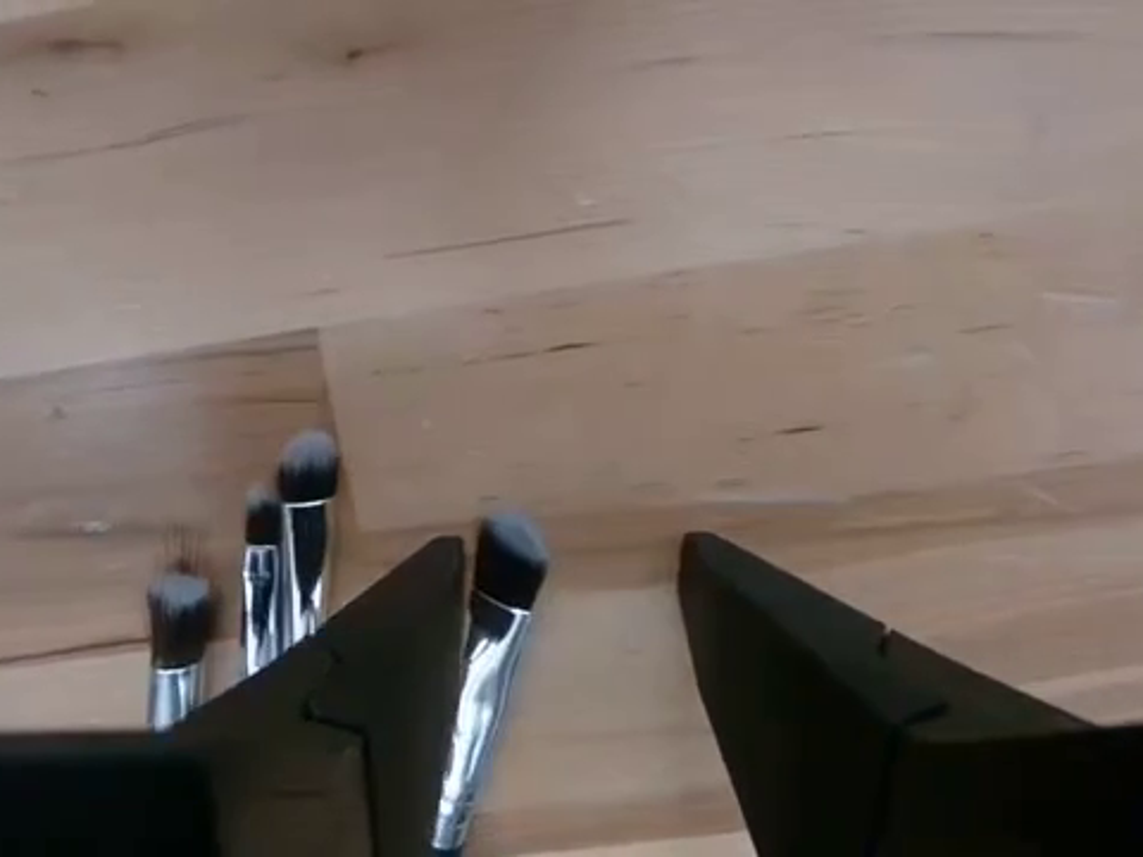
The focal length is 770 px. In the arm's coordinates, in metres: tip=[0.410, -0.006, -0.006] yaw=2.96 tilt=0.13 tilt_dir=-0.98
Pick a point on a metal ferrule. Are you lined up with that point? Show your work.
Metal ferrule: at (263, 558)
Spot straight below the gripper: (588, 547)
Offset right in the image ~ -0.047 m
Offset up in the image ~ -0.003 m
Image right, in the arm's axes = (cos(yaw), sin(yaw)) = (cos(2.96), sin(2.96)) = (-0.984, 0.181)
Image up, in the arm's axes = (-sin(yaw), cos(yaw)) = (-0.181, -0.984)
Move = offset right * image right + offset up * image up = -0.047 * (-0.984, 0.181) + (-0.003) * (-0.181, -0.984) = (0.047, -0.006) m
Goal = tip + move = (0.410, -0.006) + (0.047, -0.006) = (0.457, -0.012) m
Length of the move = sqrt(0.047**2 + (-0.006)**2) = 0.047 m
Lined up (within 0.02 m)? 0.047 >= 0.02, so no
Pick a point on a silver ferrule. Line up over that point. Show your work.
Silver ferrule: at (501, 622)
Spot straight below the gripper: (588, 547)
Offset right in the image ~ -0.012 m
Offset up in the image ~ -0.012 m
Image right, in the arm's axes = (cos(yaw), sin(yaw)) = (cos(2.96), sin(2.96)) = (-0.984, 0.181)
Image up, in the arm's axes = (-sin(yaw), cos(yaw)) = (-0.181, -0.984)
Move = offset right * image right + offset up * image up = -0.012 * (-0.984, 0.181) + (-0.012) * (-0.181, -0.984) = (0.014, 0.010) m
Goal = tip + move = (0.410, -0.006) + (0.014, 0.010) = (0.424, 0.004) m
Length of the move = sqrt(0.014**2 + 0.010**2) = 0.017 m
Lined up already (within 0.02 m)? 0.017 < 0.02, so yes
